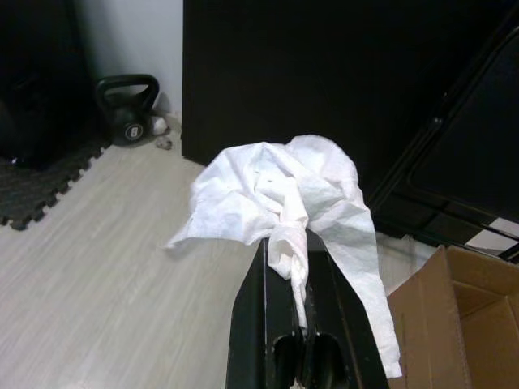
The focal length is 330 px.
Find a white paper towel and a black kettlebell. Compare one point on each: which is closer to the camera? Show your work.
White paper towel: pixel (260, 190), depth: about 10.8 cm
Black kettlebell: pixel (126, 111), depth: about 105.3 cm
Comparison: 10.8 < 105.3
Closer: white paper towel
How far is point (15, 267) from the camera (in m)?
0.820
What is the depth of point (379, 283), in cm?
11.6
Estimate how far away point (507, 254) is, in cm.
93.3
